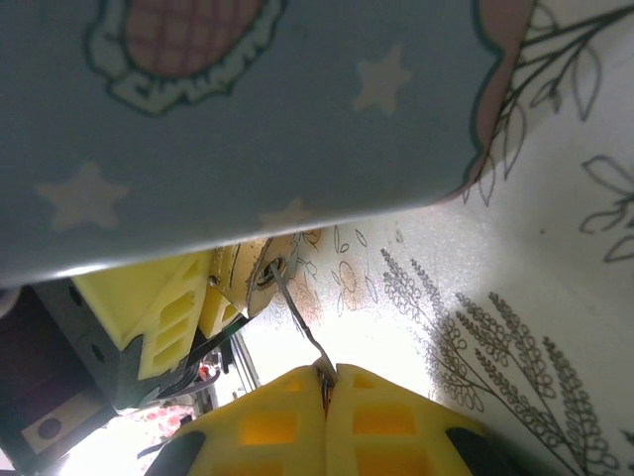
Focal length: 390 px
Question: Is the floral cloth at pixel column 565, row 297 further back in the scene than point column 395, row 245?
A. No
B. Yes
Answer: A

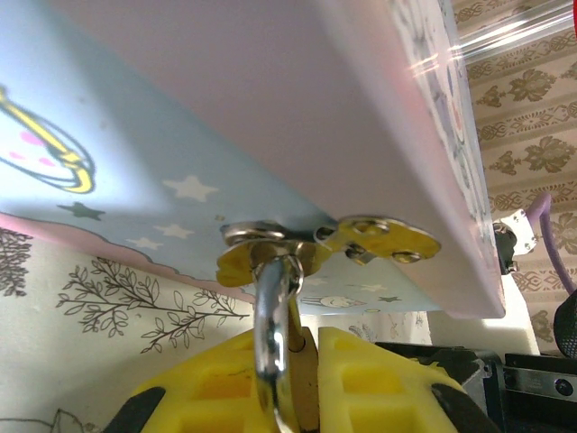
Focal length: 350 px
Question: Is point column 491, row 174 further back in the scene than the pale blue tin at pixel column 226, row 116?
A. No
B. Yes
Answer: B

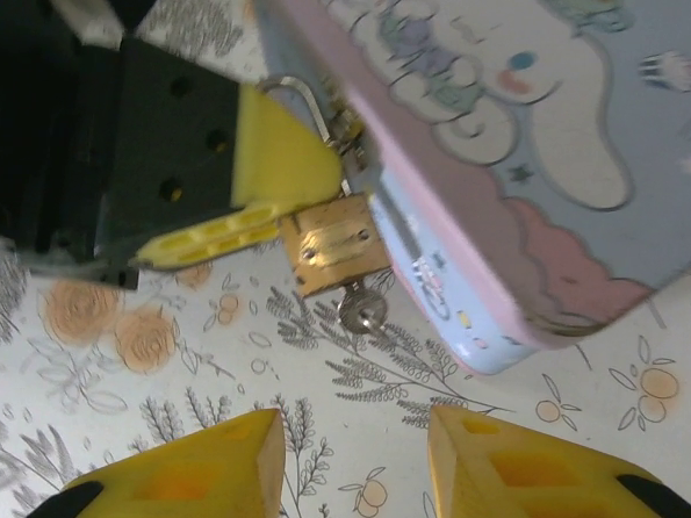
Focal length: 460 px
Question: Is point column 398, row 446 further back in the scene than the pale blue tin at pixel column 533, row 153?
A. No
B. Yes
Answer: B

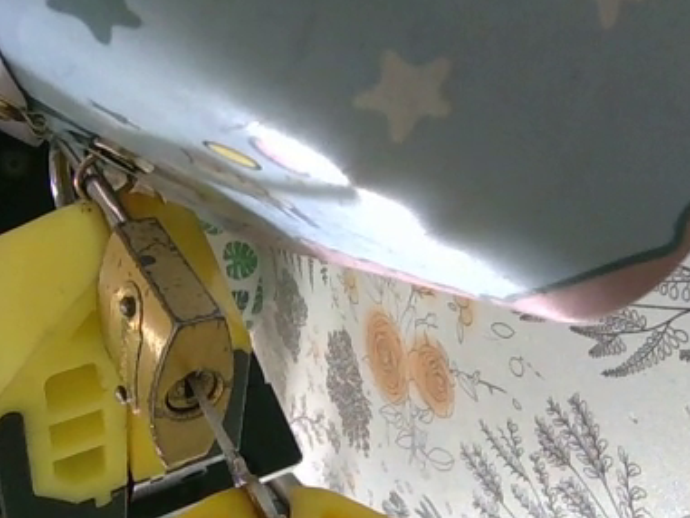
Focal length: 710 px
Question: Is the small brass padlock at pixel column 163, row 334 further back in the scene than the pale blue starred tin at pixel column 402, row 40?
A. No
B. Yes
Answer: B

